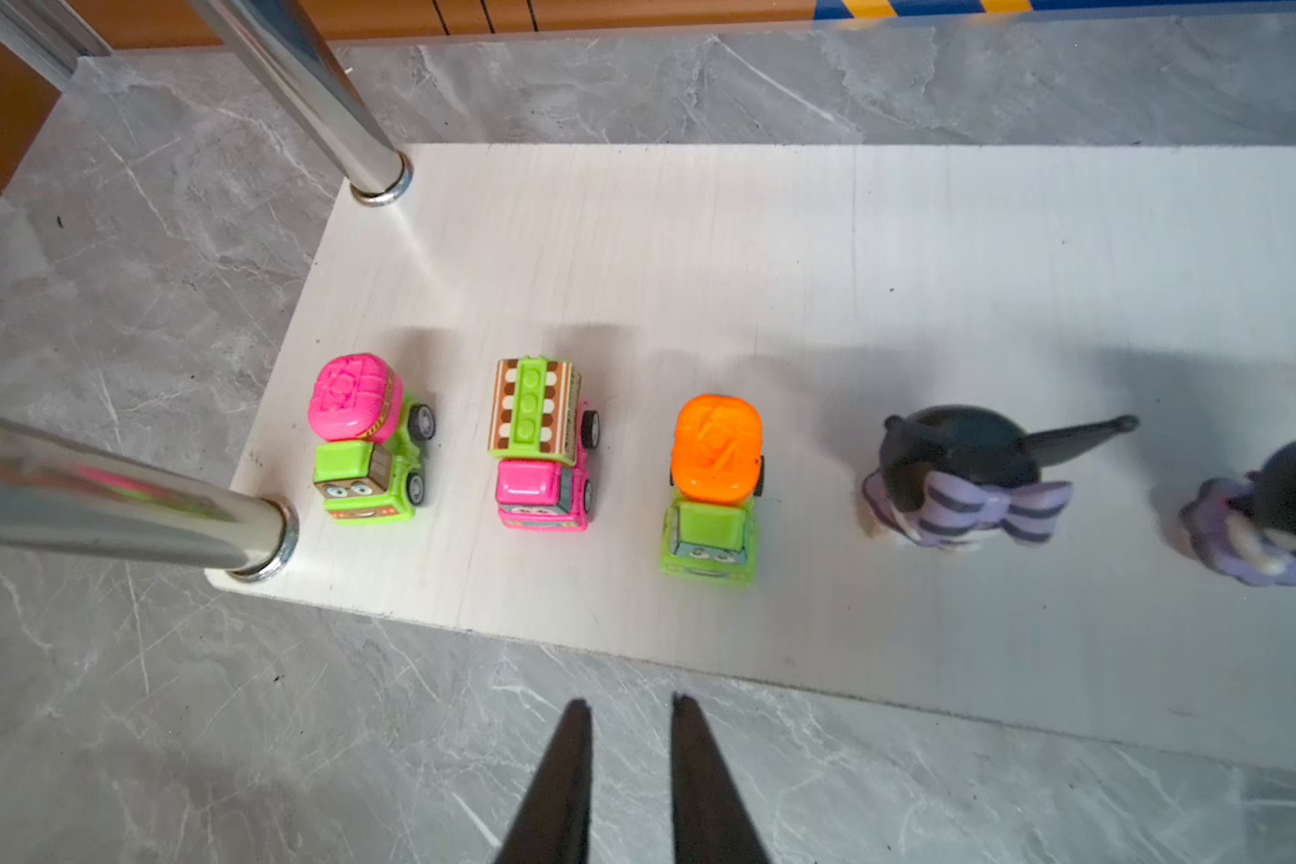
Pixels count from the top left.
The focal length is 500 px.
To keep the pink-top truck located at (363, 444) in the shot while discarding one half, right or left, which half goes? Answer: right
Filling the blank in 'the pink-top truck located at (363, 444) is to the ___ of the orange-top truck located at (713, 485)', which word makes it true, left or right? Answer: left
